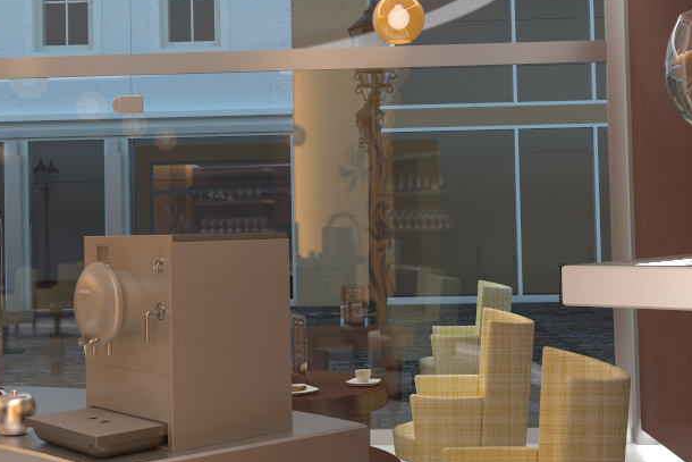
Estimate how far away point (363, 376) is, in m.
4.846
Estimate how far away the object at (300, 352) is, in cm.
498.7
